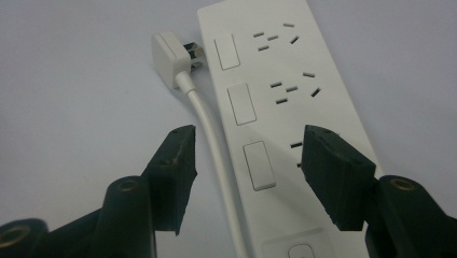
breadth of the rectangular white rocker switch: 0.6 in
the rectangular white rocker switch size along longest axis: 1.2 in
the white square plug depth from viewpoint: 6.6 in
